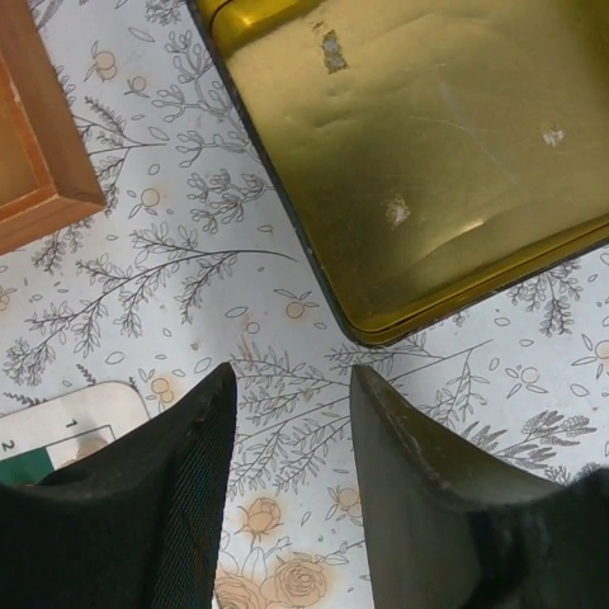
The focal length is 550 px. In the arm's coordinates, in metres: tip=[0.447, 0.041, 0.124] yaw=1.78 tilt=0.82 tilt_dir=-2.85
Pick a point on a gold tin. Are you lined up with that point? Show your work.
Gold tin: at (484, 132)
Going straight down, the gripper lands at: (318, 334)
Gap right in the image: about 0.076 m
Gap up in the image: about 0.092 m
Image right, in the arm's axes = (cos(yaw), sin(yaw)) = (cos(1.78), sin(1.78)) = (-0.208, 0.978)
Image up, in the arm's axes = (-sin(yaw), cos(yaw)) = (-0.978, -0.208)
Move = gap right * image right + gap up * image up = 0.076 * (-0.208, 0.978) + 0.092 * (-0.978, -0.208) = (-0.106, 0.055) m
Goal = tip + move = (0.447, 0.041) + (-0.106, 0.055) = (0.341, 0.096) m
Distance to move = sqrt((-0.106)^2 + 0.055^2) = 0.119 m
Lined up (within 0.02 m)? 0.119 >= 0.02, so no
